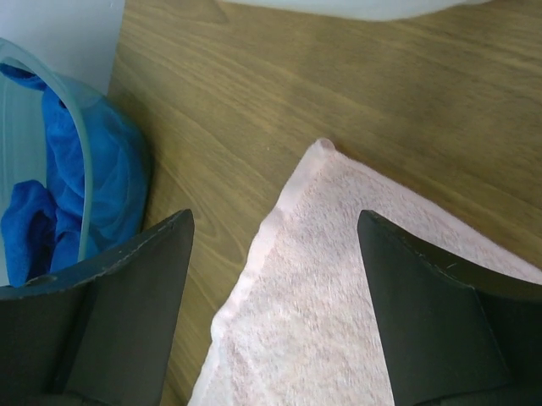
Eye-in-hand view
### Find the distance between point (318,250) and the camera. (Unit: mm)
190 mm

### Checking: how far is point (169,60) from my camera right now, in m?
0.31 m

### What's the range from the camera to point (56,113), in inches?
13 in

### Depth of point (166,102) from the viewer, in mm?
310 mm

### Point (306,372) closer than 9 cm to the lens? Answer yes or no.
no

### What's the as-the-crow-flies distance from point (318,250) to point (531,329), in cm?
14 cm

